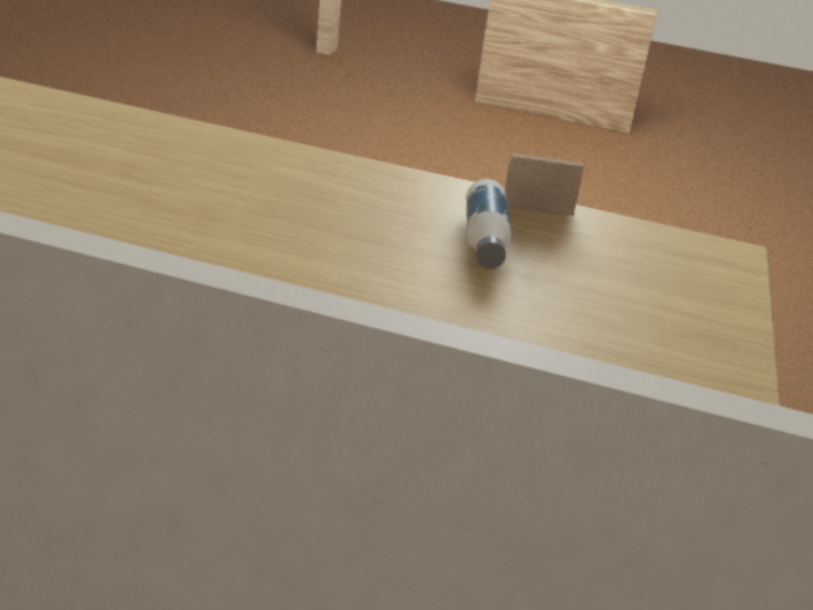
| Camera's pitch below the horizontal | 31 degrees |
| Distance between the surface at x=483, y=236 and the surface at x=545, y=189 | 6.6 inches |
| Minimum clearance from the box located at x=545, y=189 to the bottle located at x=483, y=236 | 1.3 inches |
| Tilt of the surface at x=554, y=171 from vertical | 1 degree |
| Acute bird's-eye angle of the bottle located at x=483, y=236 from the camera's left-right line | 88 degrees |
